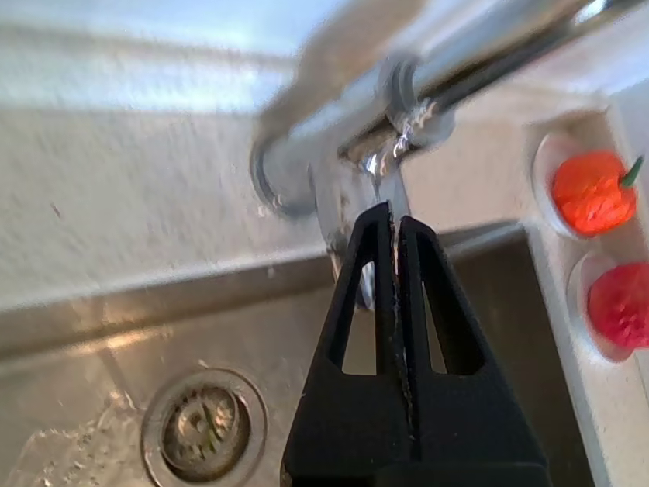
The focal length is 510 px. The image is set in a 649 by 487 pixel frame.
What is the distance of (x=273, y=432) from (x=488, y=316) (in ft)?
0.804

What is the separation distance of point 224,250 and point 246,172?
0.170ft

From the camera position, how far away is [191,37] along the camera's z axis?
0.812 ft

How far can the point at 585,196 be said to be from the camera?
45.6 centimetres

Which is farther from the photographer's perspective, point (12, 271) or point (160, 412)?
point (160, 412)

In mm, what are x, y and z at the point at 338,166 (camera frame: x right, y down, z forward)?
(8, -42, 275)

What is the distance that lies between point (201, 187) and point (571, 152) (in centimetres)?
38.9

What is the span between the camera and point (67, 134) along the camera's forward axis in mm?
249

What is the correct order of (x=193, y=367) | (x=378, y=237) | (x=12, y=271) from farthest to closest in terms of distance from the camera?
(x=193, y=367) > (x=12, y=271) > (x=378, y=237)

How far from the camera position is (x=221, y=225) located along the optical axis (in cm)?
28.4

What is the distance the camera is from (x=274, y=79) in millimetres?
286

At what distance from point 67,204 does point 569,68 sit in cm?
38.7

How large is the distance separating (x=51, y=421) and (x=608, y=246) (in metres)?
0.524

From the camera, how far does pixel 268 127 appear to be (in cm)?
31.7

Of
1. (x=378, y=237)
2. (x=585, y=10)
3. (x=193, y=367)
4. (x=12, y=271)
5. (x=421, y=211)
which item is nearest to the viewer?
(x=378, y=237)

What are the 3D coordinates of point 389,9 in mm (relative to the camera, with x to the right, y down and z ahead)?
(36, -126, 271)

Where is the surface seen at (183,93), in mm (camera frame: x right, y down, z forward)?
(-74, -80, 272)

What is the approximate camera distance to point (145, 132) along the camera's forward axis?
0.272 metres

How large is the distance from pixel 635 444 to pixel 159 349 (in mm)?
448

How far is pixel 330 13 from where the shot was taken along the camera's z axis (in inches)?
10.25

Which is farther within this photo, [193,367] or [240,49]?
[193,367]

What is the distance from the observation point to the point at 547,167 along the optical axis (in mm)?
485
